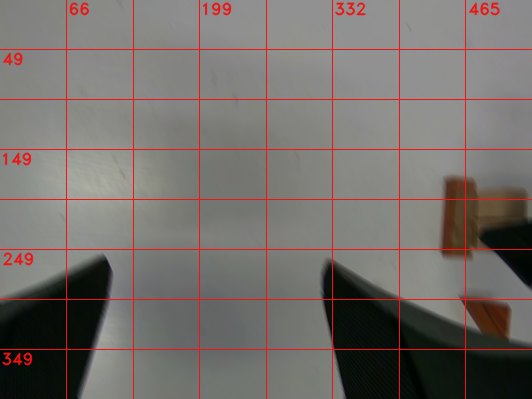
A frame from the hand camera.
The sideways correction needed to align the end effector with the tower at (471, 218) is 0.263 m right.
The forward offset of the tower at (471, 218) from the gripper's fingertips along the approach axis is 0.173 m.
